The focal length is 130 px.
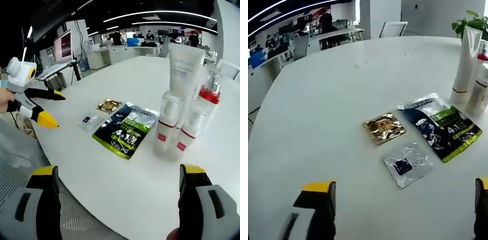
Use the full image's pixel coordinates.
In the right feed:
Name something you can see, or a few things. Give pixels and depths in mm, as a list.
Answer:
- green-and-dark-blue pouch (442,126): 227 mm
- gold sachet (384,127): 255 mm
- potted plant (475,25): 515 mm
- tall white tube (464,64): 207 mm
- round white table (323,95): 380 mm
- dark label (407,164): 192 mm

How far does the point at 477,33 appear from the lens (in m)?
0.16

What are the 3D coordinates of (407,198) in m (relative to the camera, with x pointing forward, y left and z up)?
(0.155, -0.048, -0.107)

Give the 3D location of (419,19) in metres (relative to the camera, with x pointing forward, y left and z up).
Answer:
(2.346, -1.045, 2.407)

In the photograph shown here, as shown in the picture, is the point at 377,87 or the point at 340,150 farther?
the point at 377,87

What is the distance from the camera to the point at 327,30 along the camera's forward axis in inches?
115.70

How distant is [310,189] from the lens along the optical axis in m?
0.09

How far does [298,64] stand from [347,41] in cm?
268.4

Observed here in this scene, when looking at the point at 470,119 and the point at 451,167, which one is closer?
the point at 451,167

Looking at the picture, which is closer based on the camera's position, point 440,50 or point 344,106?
point 344,106

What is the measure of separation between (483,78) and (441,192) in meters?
0.23

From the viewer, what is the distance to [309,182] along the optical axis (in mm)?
193

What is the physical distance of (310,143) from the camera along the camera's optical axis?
0.835 feet

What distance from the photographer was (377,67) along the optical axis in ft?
1.55

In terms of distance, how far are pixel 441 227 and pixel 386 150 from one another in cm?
14.9

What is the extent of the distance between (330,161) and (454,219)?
212 millimetres

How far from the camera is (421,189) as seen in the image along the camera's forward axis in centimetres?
15.9

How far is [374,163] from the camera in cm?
20.4
